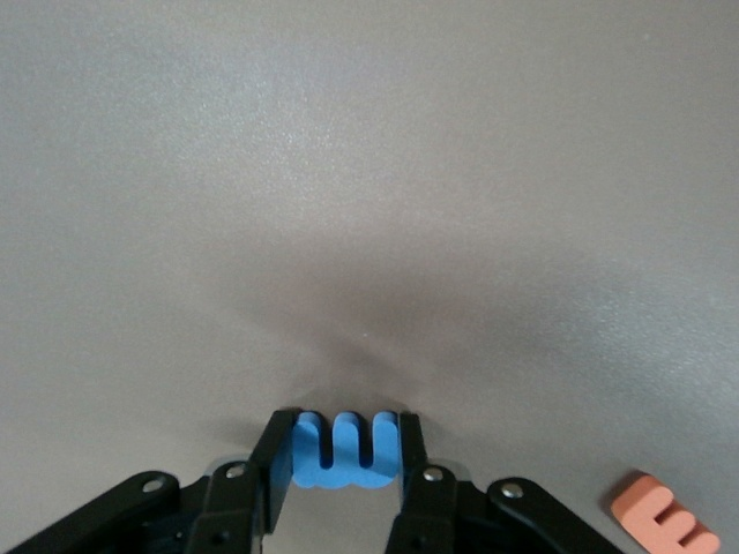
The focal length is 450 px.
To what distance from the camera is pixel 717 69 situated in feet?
0.467

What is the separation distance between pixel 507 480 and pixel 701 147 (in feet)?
0.408

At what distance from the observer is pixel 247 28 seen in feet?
0.471

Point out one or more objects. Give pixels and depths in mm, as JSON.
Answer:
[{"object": "blue letter", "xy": [343, 453], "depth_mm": 152}]

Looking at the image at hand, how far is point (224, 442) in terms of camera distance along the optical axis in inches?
6.36

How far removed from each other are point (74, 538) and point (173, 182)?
0.343 feet

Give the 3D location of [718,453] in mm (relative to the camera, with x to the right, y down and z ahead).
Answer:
(123, 61, 158)

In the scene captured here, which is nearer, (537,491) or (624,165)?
(537,491)

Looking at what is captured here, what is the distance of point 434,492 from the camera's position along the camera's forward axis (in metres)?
0.109

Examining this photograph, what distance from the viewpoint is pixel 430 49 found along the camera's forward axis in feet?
0.470

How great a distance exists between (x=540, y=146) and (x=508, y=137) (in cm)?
1.1

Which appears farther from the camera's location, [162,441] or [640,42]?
[162,441]

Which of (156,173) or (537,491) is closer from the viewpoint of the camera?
(537,491)

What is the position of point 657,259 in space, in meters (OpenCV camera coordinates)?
(0.096, -0.008, 0.150)

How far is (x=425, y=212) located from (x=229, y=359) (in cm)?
8.5

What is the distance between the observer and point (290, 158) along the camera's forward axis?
14.8 centimetres

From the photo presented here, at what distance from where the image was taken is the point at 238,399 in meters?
0.159

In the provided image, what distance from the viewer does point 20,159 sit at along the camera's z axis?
15.0 cm
